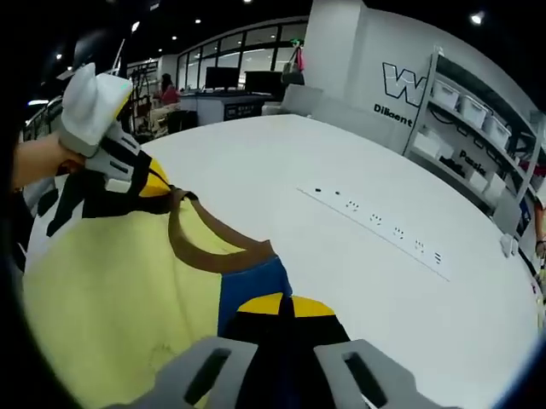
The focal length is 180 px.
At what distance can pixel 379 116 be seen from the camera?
716 mm

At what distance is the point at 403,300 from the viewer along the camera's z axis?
0.479 ft

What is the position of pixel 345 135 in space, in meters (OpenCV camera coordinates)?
(0.259, -0.324, 0.667)

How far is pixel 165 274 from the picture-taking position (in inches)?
5.21

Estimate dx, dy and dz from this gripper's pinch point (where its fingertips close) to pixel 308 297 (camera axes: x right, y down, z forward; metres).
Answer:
(0.012, 0.020, 0.019)

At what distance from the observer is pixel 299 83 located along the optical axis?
189.9cm

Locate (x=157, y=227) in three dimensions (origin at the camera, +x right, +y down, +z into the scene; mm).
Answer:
(-144, 17, 171)

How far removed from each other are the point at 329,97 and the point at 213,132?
2.014 metres

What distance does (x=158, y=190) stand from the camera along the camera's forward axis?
0.604 ft

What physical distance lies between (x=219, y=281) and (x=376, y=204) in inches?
10.70

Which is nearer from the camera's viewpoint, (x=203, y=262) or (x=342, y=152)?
(x=203, y=262)

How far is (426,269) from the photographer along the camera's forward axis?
18.0cm

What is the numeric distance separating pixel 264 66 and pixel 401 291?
4059 mm

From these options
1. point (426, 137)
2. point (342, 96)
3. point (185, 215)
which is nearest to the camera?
point (185, 215)

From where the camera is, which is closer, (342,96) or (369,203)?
(369,203)

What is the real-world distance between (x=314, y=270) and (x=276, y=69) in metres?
3.815

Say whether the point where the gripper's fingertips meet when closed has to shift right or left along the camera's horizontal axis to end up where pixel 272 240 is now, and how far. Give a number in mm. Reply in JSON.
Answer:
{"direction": "left", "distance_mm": 22}

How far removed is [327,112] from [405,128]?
165.9cm

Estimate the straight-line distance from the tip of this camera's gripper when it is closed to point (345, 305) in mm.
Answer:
56

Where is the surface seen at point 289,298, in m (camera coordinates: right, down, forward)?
(0.004, 0.054, 0.105)

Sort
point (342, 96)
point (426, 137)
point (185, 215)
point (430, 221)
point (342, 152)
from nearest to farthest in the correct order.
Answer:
1. point (185, 215)
2. point (430, 221)
3. point (342, 152)
4. point (426, 137)
5. point (342, 96)

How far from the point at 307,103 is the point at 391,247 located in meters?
2.115

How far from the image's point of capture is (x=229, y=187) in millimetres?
257

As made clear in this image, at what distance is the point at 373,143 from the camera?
0.663m

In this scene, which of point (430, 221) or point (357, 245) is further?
point (430, 221)

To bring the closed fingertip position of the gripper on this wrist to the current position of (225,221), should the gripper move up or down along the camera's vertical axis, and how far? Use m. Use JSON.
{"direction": "up", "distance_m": 0.046}

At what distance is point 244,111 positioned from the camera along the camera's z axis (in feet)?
6.083
